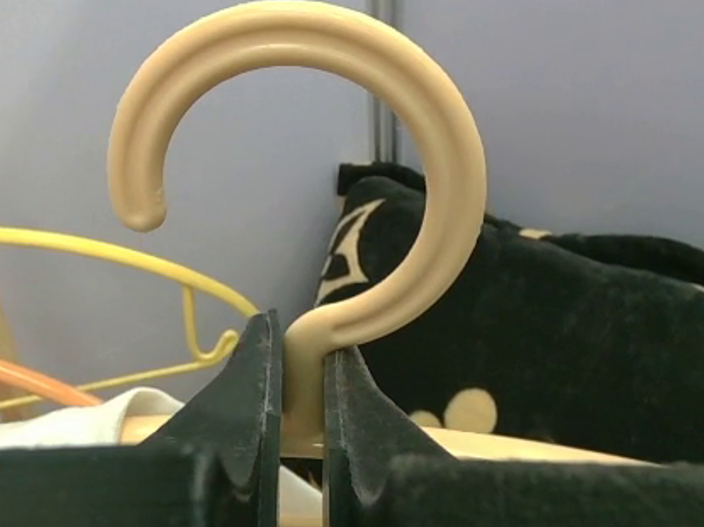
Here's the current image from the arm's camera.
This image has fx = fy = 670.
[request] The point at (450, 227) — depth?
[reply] 0.111 m.
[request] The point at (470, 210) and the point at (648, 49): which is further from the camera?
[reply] The point at (648, 49).
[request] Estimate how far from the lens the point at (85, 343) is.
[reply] 0.616 m.
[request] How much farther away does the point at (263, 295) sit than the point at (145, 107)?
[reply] 0.670 m.
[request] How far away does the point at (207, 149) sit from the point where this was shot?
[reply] 0.656 m.
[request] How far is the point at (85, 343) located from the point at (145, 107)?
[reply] 0.566 m.
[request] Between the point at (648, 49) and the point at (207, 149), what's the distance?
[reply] 0.418 m.
